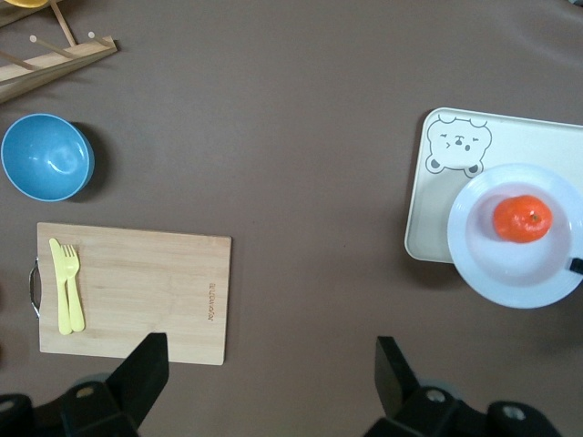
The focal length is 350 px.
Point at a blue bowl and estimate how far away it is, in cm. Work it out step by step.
Pixel: (47, 155)
Edges: (16, 187), (75, 128)
Size in pixels = sqrt((75 - 16)^2 + (187 - 128)^2) = 83 px
Physical size: about 13.0 cm
Distance from the camera = focal length * physical size / size in pixels = 350 * 13.0 / 83 = 54.8 cm
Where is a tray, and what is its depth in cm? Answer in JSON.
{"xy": [465, 143], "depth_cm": 61.0}
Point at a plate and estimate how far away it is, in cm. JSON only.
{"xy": [516, 275], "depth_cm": 62.5}
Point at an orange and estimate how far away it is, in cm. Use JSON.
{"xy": [523, 218], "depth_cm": 57.0}
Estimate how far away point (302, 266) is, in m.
0.634
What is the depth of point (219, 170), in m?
0.606
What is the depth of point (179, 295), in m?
0.624
